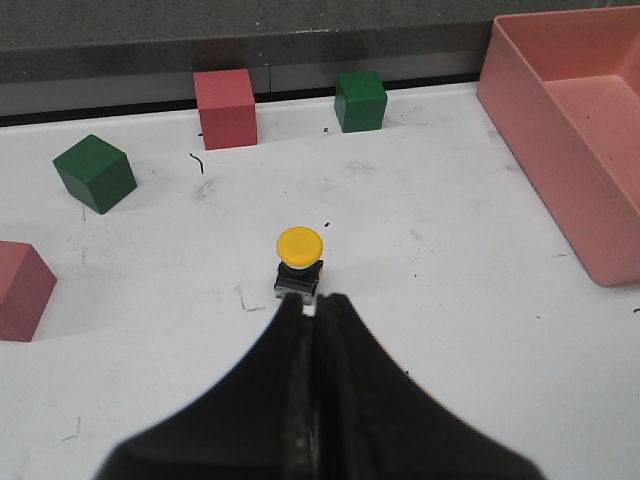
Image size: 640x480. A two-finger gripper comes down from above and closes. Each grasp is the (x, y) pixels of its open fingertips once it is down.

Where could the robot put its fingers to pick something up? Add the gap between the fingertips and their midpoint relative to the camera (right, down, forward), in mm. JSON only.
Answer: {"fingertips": [[64, 204], [129, 156]], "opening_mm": 80, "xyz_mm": [-219, -37, 486]}

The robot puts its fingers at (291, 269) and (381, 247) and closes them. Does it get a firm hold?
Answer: No

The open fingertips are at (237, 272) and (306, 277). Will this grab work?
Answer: No

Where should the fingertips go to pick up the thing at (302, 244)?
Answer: [[265, 263], [332, 266]]

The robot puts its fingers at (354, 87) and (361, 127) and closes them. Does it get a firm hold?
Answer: No

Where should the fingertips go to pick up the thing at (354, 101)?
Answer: [[323, 106], [395, 110]]

